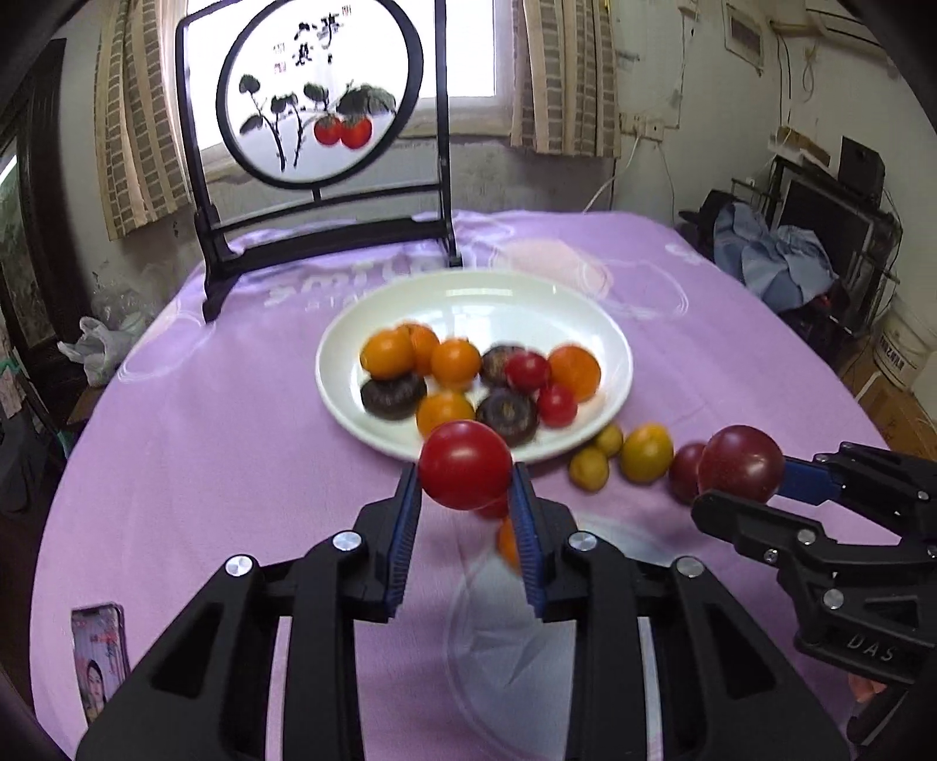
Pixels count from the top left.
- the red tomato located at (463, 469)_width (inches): 1.2
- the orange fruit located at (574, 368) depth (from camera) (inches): 9.7
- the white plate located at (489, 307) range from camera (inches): 14.3
